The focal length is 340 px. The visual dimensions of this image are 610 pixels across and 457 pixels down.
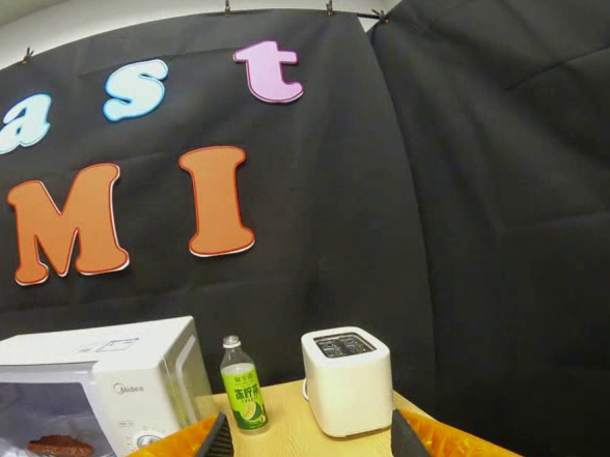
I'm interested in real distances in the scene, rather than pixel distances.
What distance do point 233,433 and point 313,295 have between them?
1.590 ft

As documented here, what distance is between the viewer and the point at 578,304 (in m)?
0.51

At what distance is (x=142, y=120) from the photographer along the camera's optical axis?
83.4cm

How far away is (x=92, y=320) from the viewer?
720mm

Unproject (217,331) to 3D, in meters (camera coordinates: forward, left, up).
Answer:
(0.802, 0.231, -0.300)

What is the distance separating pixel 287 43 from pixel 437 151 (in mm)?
671

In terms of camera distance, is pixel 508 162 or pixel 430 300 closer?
pixel 508 162

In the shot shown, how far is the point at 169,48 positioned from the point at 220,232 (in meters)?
0.75

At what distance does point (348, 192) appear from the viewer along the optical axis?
3.118ft

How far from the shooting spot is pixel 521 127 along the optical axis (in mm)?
643

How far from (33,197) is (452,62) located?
1.29 meters

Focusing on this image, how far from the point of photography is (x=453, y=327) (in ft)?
2.79

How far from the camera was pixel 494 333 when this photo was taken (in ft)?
2.34

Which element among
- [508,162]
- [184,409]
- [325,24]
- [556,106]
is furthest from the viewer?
[325,24]

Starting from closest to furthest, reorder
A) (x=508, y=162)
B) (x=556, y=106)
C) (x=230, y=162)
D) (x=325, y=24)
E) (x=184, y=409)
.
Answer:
(x=184, y=409) → (x=556, y=106) → (x=508, y=162) → (x=230, y=162) → (x=325, y=24)

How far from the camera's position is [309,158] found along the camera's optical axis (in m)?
0.95

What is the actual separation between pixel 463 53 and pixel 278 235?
32.71 inches

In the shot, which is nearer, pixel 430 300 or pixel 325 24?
pixel 430 300

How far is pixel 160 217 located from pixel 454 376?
98.5cm

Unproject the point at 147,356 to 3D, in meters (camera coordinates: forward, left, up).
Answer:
(0.319, 0.181, -0.161)

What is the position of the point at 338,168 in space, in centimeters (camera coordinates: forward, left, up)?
(96.1, -9.9, 20.3)

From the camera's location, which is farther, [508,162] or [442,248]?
[442,248]

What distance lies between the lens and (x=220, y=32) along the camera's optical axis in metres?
0.95
